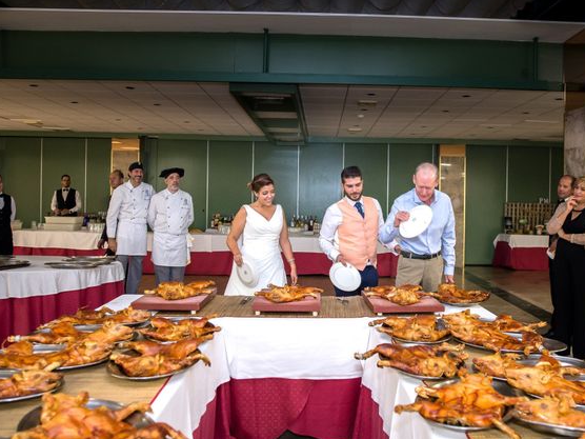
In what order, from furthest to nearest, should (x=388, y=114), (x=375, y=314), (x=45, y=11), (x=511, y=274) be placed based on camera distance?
(x=511, y=274) > (x=388, y=114) > (x=45, y=11) > (x=375, y=314)

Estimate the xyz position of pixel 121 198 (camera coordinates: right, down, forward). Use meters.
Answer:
(-1.64, -0.20, 5.46)

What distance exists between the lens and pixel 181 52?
5784 mm

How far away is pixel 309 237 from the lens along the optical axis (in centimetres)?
963

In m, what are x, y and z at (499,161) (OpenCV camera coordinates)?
(4.51, -1.26, 12.38)

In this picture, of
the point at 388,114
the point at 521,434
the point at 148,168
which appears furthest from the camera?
the point at 148,168

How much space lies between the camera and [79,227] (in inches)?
351

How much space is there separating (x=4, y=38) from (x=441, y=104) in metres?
5.25

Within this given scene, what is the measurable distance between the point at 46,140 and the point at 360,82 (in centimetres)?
918

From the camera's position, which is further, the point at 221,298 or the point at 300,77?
the point at 300,77

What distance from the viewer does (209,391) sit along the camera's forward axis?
90.3 inches

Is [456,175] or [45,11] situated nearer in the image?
[45,11]

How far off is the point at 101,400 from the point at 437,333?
128 centimetres

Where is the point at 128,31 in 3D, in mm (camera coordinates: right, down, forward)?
(-1649, -1898, 5763)

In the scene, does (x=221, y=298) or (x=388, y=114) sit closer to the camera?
(x=221, y=298)

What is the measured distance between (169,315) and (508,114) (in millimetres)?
7059

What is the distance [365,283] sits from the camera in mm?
3881

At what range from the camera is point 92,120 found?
399 inches

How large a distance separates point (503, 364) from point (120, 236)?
4395mm

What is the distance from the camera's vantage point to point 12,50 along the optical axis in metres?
5.86

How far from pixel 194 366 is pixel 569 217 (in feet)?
12.2

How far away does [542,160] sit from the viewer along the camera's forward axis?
12427 millimetres

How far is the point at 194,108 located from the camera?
8458 millimetres
